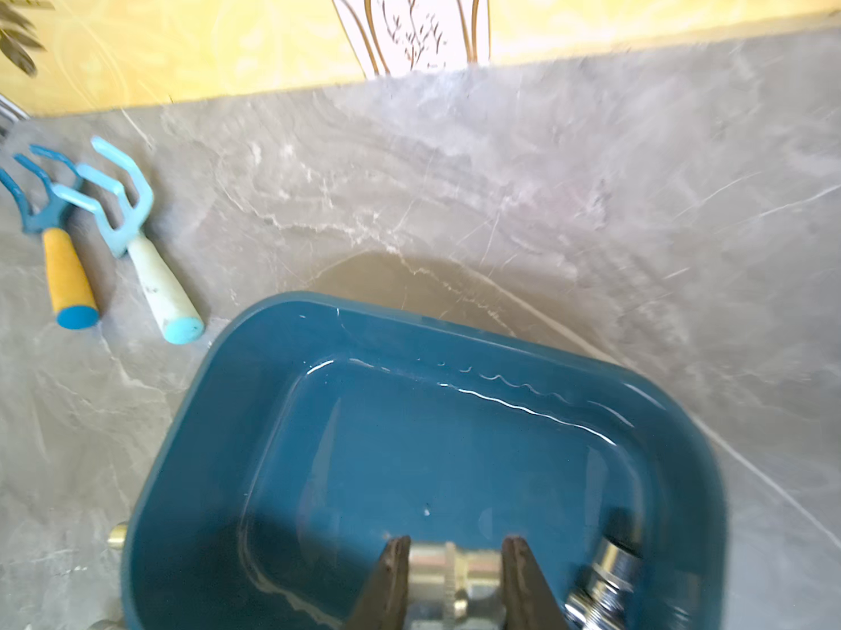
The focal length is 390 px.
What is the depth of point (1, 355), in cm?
32.5
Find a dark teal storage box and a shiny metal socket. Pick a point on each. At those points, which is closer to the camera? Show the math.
Dark teal storage box: at (175, 469), depth ≈ 19.3 cm
Shiny metal socket: at (451, 575), depth ≈ 8.3 cm
Depths: 8.3 < 19.3
Answer: shiny metal socket
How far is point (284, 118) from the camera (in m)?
0.351
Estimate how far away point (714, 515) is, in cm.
13.7
